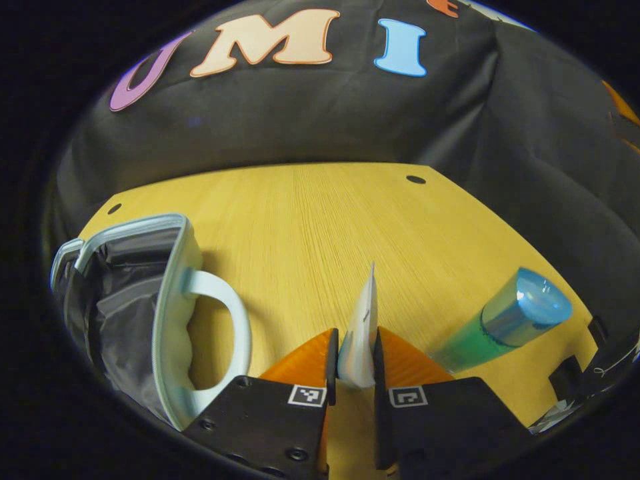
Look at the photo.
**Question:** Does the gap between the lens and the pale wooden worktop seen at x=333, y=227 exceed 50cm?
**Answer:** No

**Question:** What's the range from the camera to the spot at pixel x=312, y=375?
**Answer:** 8.1cm

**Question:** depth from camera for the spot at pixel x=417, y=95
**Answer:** 43.7cm

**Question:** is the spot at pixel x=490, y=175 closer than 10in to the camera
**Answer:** No

